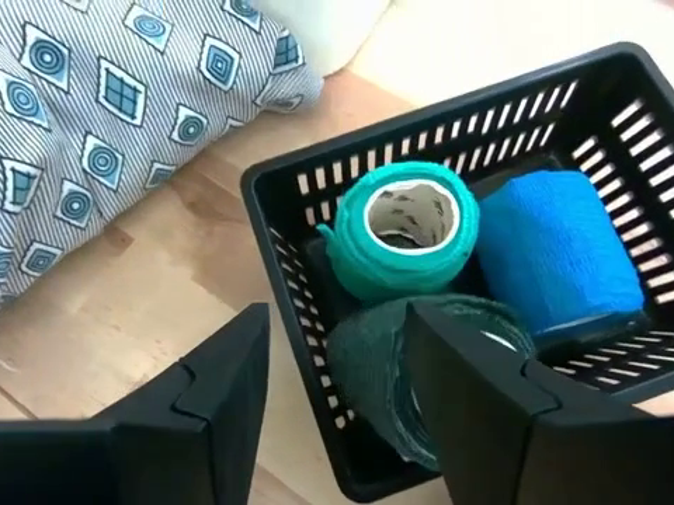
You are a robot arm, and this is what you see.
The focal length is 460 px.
the blue roll near 555,248 distance from viewpoint: 16 centimetres
the teal roll near 409,223 z-depth: 17 centimetres
the black basket near 643,183 distance from lens: 19 centimetres
distance between the blue roll near 555,248 and the teal roll near 409,223: 5 centimetres
